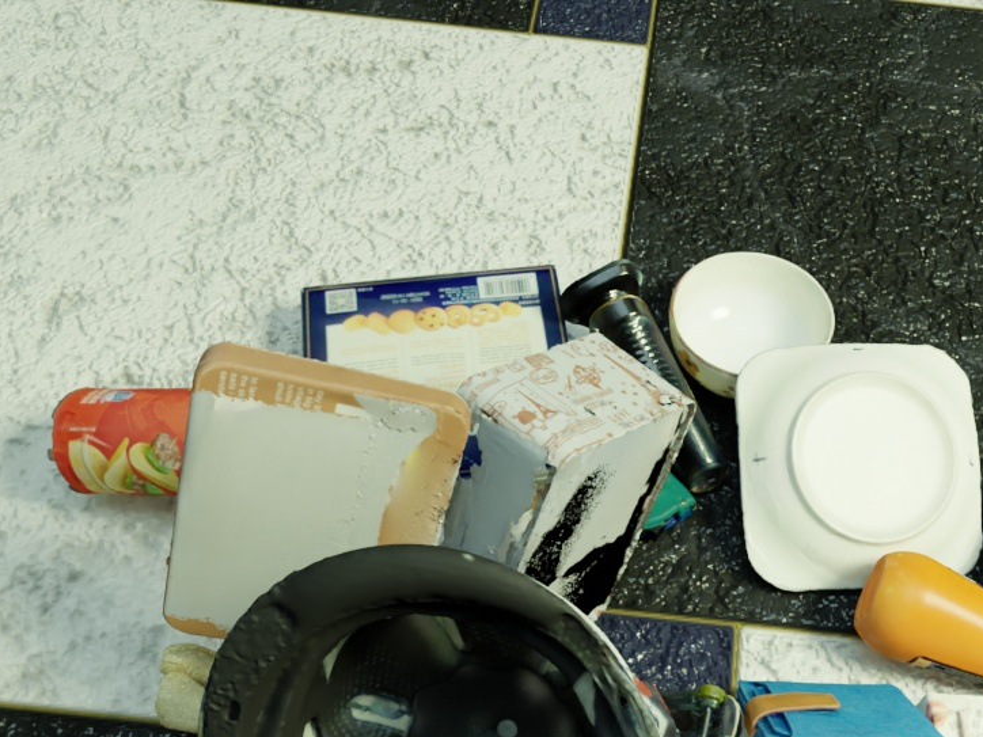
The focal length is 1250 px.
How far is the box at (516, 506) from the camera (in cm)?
67.3
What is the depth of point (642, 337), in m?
0.810
